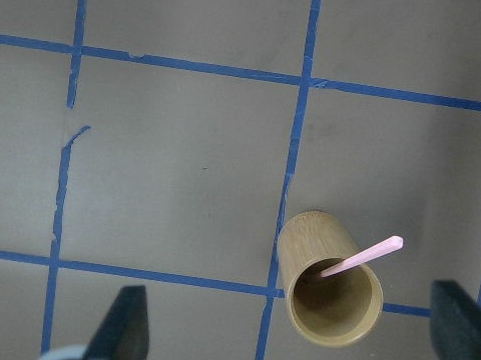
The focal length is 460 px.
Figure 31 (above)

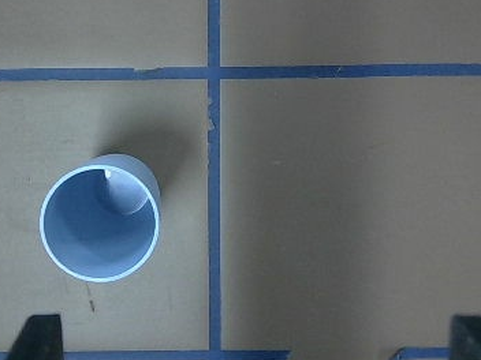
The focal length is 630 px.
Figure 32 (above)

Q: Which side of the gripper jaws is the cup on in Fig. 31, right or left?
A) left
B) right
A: B
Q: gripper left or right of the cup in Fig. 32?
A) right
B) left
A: A
